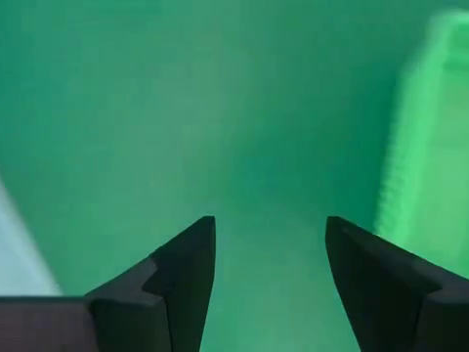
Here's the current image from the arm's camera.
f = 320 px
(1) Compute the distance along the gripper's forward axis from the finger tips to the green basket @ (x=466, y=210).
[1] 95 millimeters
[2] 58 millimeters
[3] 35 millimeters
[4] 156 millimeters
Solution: 1
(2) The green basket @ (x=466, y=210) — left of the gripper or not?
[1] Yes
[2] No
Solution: 2
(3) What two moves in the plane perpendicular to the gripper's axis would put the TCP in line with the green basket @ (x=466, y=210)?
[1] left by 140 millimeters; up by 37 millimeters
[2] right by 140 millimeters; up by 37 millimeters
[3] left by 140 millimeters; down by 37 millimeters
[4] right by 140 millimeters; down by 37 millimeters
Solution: 4
